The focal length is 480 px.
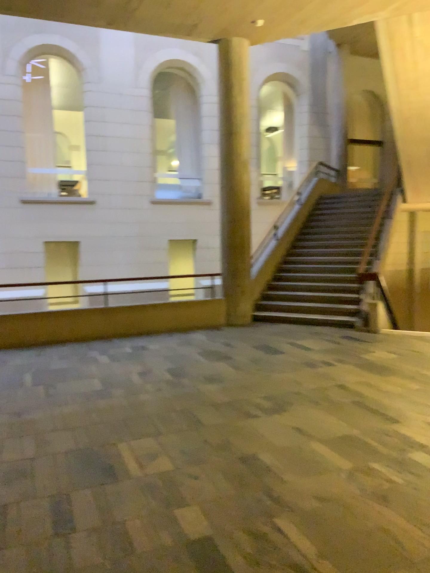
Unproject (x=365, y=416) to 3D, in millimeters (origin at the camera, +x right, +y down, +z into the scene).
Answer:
(1282, 1156, 4070)

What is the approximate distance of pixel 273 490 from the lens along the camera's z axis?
2.91 m

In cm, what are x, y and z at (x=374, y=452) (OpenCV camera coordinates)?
(114, 123, 342)

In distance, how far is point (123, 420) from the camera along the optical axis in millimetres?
4055

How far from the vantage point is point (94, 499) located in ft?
9.32

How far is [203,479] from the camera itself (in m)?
3.06

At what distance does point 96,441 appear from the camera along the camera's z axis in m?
3.66

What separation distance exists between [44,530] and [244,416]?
1.96 metres

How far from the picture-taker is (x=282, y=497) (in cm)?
283

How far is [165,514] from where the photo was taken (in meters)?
2.67

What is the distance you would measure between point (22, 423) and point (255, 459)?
6.64 feet

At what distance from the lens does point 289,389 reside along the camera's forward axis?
4.75 metres

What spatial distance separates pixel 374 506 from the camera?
2738 mm

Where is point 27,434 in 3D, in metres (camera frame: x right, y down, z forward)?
(-1.48, 1.22, 3.80)
